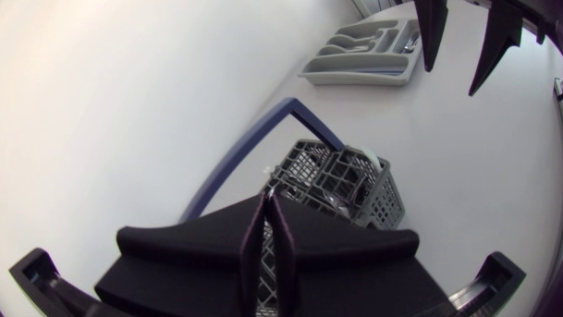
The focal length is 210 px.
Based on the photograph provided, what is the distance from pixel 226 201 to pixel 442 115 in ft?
1.763

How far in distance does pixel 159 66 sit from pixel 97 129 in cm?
29.8

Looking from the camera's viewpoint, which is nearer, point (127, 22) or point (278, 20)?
point (127, 22)

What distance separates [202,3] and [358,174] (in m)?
0.770

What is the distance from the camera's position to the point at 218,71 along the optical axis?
2.192ft

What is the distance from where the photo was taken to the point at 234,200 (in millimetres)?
532

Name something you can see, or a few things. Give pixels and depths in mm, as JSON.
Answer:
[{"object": "basket", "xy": [378, 193], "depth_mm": 181}, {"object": "tray", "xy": [351, 77], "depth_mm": 450}]

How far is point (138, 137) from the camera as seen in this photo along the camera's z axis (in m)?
0.562

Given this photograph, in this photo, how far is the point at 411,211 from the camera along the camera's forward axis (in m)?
0.242

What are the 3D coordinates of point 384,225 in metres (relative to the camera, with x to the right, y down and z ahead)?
(0.118, 0.078, 0.213)

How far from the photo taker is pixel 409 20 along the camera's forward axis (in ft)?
1.368

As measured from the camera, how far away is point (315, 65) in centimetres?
61.9

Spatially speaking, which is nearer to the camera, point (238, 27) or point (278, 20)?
point (238, 27)

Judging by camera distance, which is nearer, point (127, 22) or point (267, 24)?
point (127, 22)

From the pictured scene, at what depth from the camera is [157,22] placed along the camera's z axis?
50.2cm

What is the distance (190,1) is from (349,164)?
76.2 cm

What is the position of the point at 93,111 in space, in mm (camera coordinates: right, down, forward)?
(-593, -139, 454)

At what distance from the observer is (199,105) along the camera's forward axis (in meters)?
0.658
